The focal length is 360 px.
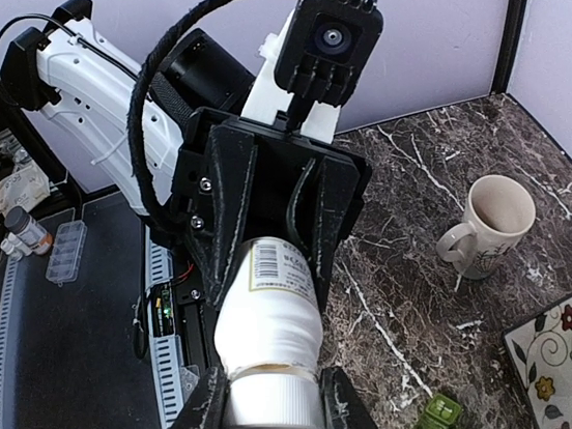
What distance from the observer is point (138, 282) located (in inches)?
21.58

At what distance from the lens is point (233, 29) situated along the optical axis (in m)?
0.52

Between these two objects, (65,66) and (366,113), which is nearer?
(65,66)

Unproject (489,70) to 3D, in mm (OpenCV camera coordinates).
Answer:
(493, -339, 709)

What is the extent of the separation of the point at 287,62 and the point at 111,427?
52.4 centimetres

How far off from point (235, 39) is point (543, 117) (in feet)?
2.20

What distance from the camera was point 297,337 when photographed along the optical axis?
93 mm

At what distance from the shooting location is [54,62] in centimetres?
25.3

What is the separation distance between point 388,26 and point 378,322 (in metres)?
0.51

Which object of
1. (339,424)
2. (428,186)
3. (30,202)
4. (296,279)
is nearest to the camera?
(339,424)

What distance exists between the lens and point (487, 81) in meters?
0.73

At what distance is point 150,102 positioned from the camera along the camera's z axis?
27.4cm

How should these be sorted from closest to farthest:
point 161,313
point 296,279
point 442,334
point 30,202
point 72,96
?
point 296,279 < point 72,96 < point 442,334 < point 161,313 < point 30,202

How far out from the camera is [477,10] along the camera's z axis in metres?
0.57

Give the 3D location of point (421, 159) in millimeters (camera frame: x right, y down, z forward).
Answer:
(250, -100, 617)

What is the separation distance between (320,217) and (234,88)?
0.428ft

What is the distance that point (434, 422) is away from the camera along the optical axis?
0.36 m

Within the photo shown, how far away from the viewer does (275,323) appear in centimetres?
9.3

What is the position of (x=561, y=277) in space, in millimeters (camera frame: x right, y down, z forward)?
(435, 102, 440)

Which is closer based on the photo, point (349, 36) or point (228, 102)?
point (349, 36)

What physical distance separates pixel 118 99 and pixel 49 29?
0.12 metres

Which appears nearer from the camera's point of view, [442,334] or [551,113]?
[442,334]

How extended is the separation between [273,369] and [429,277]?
45.9 cm
